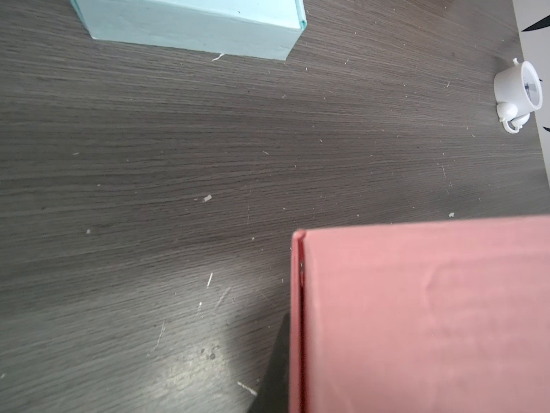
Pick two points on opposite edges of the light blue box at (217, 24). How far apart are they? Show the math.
Actual size ≈ 15.3 cm
Edge pixels: (84, 24), (306, 24)
Size in pixels = 306 - 84 = 222 px
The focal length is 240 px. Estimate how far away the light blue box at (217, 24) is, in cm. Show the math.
Depth = focal length × actual size / size in pixels = 240 × 15.3 / 222 = 16.5 cm
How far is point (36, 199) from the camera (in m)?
0.141
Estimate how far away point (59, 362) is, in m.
0.138
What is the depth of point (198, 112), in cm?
19.1
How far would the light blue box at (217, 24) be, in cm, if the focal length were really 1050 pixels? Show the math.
Depth = focal length × actual size / size in pixels = 1050 × 15.3 / 222 = 72.4 cm
